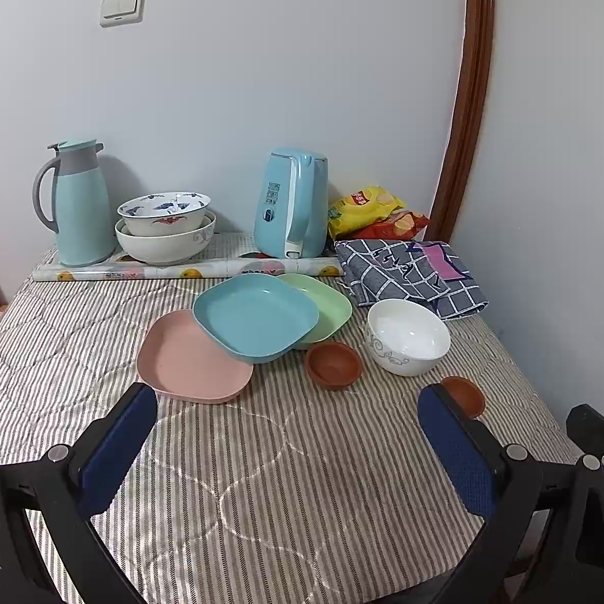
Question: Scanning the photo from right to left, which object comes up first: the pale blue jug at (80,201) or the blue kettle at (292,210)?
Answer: The blue kettle

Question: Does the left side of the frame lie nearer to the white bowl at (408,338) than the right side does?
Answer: No

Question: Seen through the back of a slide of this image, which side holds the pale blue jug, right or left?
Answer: Right

